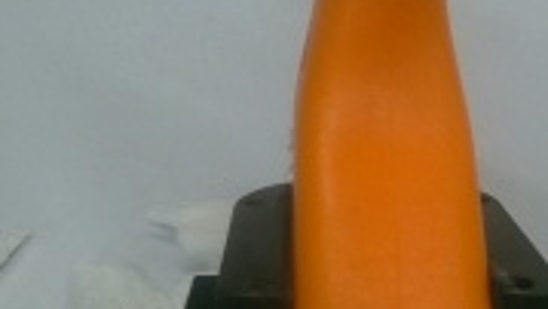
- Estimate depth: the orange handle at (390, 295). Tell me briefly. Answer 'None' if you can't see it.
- It's 7.5 cm away.
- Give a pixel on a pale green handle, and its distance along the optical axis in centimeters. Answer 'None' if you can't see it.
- None
